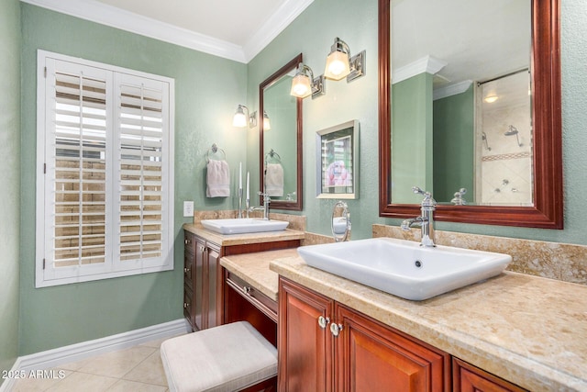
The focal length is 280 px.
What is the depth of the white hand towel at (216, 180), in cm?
251.6
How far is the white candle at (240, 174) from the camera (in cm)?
261.7
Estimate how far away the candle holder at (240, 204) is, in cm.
264.6
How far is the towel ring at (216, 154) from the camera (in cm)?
259.6
